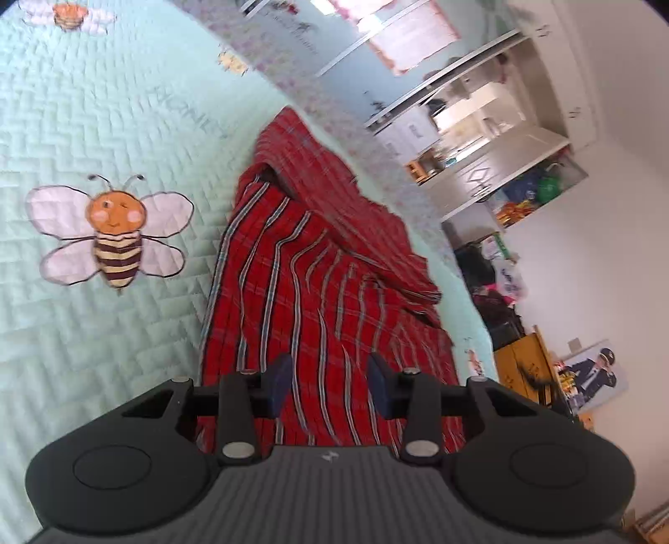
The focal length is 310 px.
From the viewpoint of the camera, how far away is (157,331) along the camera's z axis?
0.606 ft

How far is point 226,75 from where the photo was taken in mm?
457

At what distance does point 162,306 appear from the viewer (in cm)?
19.7

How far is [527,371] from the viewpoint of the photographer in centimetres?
128.3

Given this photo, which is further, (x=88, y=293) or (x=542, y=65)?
(x=542, y=65)

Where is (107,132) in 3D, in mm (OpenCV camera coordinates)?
(-208, -140, 210)

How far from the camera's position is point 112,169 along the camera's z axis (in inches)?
8.05

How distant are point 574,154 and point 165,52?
10.430ft

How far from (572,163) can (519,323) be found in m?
1.827

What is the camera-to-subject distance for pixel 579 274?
5.559 ft

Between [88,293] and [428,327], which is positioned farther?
[428,327]

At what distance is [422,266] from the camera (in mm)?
645

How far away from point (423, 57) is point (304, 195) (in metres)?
2.066

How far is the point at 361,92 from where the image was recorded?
190.5cm

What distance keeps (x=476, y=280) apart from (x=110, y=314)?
6.615 ft

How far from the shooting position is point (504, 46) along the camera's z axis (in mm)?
1493

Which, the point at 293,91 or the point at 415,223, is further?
the point at 415,223

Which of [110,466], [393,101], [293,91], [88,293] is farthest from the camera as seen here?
[393,101]

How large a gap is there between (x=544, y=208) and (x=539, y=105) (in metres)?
0.995

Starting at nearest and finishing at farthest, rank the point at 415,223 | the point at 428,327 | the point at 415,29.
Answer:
the point at 428,327, the point at 415,223, the point at 415,29

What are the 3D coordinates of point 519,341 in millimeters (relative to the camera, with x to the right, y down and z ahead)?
(993, 309, 1394)

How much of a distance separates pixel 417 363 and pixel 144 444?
39.0 centimetres

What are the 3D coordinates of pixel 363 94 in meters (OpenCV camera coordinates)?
(0.235, -1.330, 1.915)
